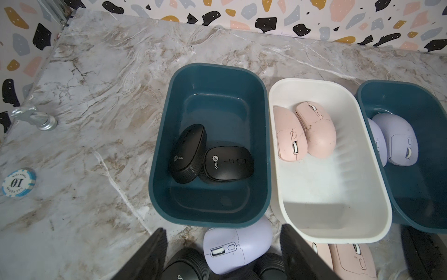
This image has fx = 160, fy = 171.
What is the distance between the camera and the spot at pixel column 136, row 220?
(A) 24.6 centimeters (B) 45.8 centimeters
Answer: (A)
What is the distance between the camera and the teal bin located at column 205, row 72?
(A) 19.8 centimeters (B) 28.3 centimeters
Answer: (B)
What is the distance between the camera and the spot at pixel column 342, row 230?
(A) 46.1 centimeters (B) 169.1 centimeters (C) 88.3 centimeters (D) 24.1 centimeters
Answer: (D)
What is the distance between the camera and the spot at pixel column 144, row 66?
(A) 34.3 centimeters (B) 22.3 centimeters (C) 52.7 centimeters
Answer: (A)
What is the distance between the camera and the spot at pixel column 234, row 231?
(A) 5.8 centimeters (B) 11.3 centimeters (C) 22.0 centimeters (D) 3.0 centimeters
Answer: (C)
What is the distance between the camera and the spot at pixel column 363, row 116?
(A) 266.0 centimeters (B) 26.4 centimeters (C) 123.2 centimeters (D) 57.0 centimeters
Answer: (B)
